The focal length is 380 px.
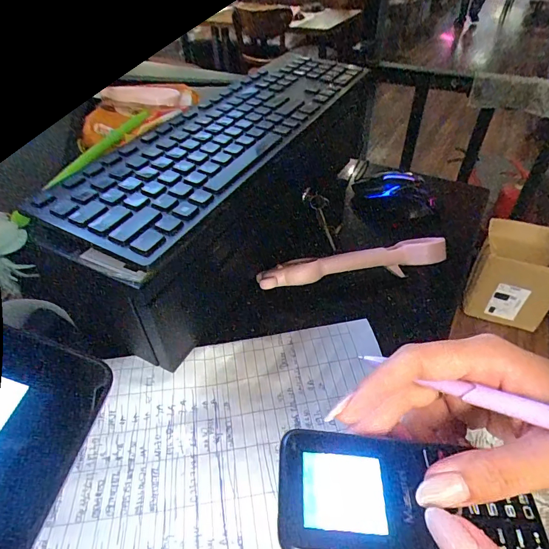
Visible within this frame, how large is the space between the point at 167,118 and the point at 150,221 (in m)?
0.16

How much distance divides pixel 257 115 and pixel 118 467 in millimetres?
333

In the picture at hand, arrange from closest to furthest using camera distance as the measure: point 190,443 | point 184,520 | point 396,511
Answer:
point 396,511 < point 184,520 < point 190,443

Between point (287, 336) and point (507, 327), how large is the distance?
137.2 cm

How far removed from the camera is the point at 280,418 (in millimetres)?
292

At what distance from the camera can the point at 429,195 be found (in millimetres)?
473

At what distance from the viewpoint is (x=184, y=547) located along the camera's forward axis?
8.84 inches

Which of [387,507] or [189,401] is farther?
[189,401]

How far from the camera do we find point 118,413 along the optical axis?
290 mm

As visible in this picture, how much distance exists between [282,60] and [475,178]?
1.19 m

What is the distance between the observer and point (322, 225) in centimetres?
45.1

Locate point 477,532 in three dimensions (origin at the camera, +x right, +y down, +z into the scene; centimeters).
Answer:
(7.9, 10.0, 14.9)

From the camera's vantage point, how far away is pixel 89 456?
265mm

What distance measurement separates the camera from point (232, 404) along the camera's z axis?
299 mm

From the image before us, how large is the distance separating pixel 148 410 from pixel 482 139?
1450mm

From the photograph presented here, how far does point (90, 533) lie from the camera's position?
8.96 inches

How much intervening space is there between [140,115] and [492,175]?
1.41m

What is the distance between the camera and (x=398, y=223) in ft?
1.58

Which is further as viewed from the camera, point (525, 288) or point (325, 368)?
point (525, 288)

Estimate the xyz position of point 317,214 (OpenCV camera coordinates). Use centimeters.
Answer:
(5.0, -7.0, 44.4)

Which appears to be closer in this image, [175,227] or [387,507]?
[387,507]

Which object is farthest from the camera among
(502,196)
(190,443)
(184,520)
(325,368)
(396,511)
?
(502,196)

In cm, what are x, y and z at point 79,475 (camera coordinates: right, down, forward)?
(-13.0, 13.4, 25.5)
